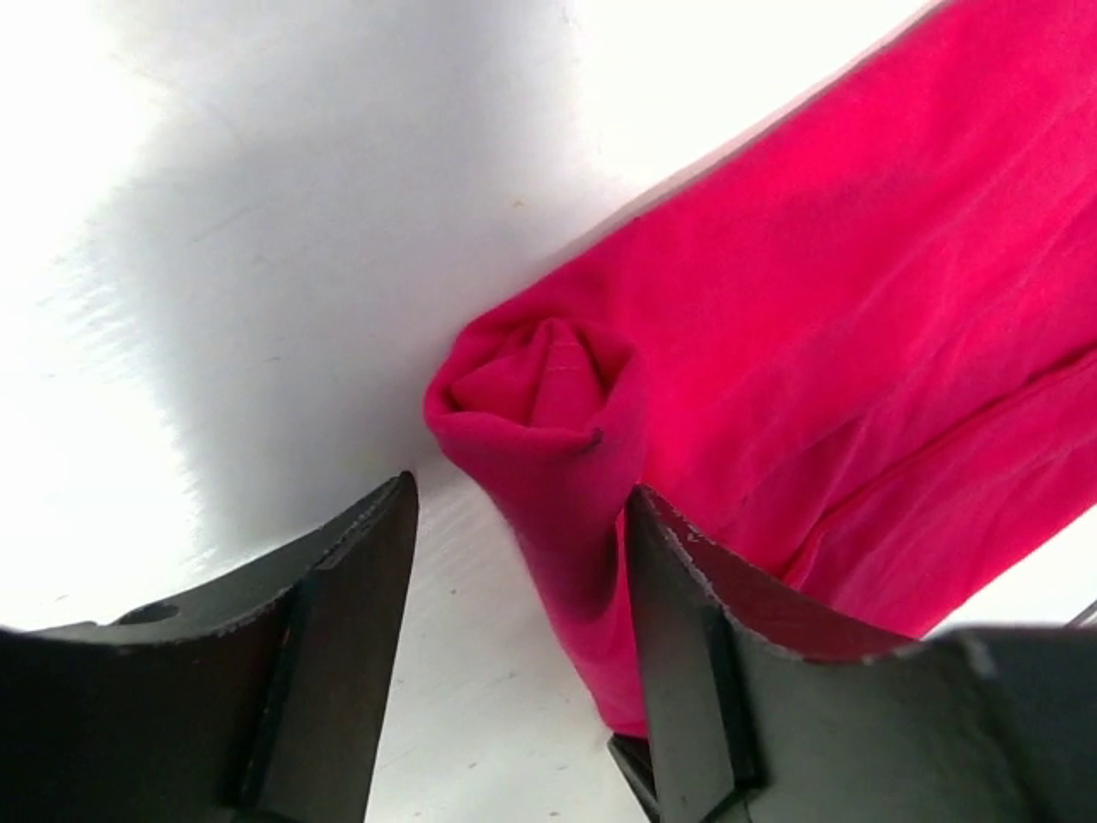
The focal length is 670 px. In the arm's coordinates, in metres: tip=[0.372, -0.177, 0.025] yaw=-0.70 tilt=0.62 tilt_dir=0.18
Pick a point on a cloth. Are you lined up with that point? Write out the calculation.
Cloth: pixel (835, 347)
Going straight down, the gripper lands at: (519, 495)
Error right in the picture ≈ 0.099 m
Error up in the picture ≈ 0.019 m
Picture right, in the arm's axes = (cos(yaw), sin(yaw)) = (cos(-0.70), sin(-0.70)) = (0.765, -0.644)
Picture up, in the arm's axes = (-sin(yaw), cos(yaw)) = (0.644, 0.765)
Move = error right * picture right + error up * picture up = 0.099 * (0.765, -0.644) + 0.019 * (0.644, 0.765) = (0.088, -0.049) m
Target = tip + move = (0.372, -0.177) + (0.088, -0.049) = (0.460, -0.226) m
Distance to move = sqrt(0.088^2 + (-0.049)^2) = 0.101 m
Lined up (within 0.02 m)? 0.101 >= 0.02, so no
